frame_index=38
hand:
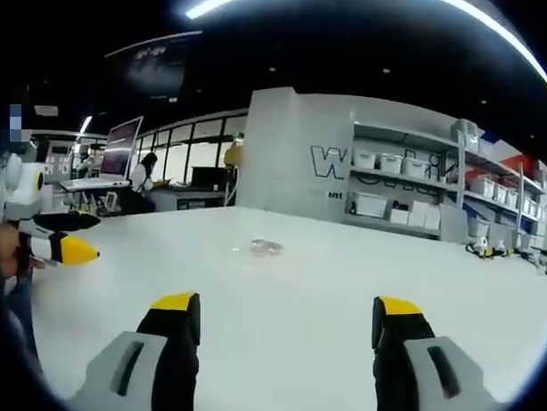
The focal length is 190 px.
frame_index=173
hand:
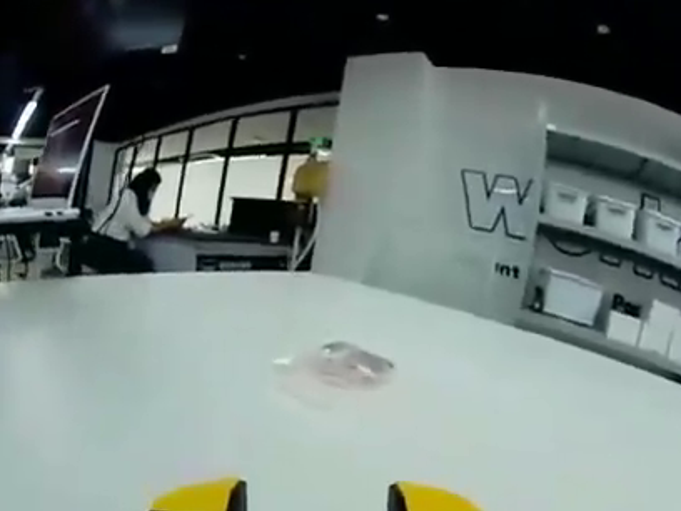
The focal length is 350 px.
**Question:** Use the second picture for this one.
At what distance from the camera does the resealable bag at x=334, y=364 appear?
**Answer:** About 0.37m.

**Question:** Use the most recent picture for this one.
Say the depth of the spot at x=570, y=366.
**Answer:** About 0.57m.

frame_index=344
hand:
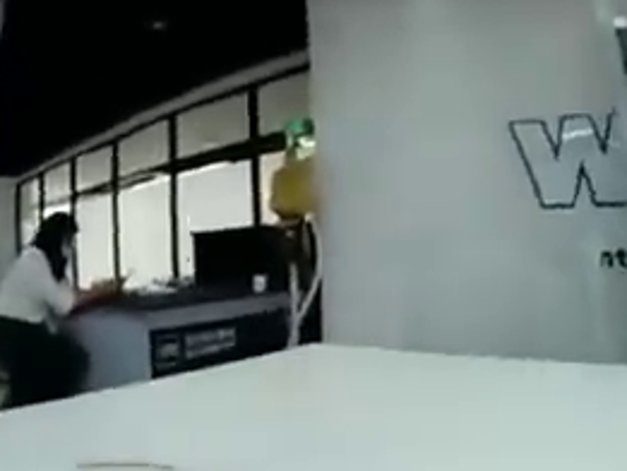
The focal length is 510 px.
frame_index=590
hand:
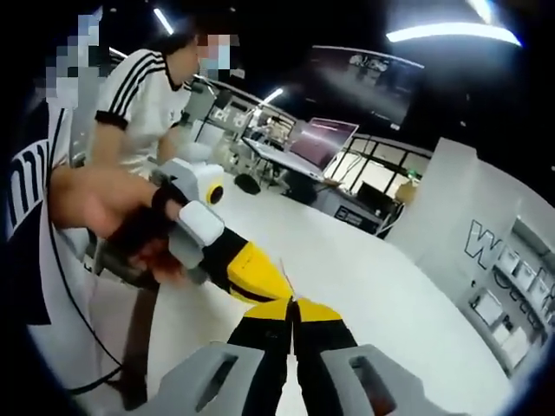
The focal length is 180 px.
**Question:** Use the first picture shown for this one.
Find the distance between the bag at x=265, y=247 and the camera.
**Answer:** About 0.48m.

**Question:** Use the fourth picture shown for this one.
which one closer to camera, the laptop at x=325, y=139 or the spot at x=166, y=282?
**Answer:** The spot at x=166, y=282.

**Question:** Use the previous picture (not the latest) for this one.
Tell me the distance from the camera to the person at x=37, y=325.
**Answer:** About 2.29m.

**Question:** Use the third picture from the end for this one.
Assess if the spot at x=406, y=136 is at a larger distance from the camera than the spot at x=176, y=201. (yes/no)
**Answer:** No.

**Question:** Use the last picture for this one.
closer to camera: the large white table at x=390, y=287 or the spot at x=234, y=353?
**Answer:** The spot at x=234, y=353.

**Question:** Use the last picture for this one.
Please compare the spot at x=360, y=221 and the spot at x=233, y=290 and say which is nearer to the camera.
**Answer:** The spot at x=233, y=290.

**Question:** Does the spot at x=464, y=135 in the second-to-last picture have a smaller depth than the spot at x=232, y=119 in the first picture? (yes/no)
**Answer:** Yes.

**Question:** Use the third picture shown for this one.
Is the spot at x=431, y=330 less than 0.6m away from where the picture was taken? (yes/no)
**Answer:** No.

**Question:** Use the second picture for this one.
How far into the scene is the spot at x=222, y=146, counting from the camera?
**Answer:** About 4.62m.

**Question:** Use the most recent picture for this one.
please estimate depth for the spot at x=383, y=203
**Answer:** About 2.68m.

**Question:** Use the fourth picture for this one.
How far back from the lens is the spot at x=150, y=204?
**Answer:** About 0.12m.

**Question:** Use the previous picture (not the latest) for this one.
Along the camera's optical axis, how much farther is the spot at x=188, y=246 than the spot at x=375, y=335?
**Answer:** About 1.75m.

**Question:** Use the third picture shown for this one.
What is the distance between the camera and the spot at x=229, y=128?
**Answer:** About 4.30m.

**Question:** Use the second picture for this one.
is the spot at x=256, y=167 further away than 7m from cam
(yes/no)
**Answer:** No.

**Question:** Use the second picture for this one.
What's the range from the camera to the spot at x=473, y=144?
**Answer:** About 2.63m.

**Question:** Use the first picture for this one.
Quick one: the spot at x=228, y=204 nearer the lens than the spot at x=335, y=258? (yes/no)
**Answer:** No.

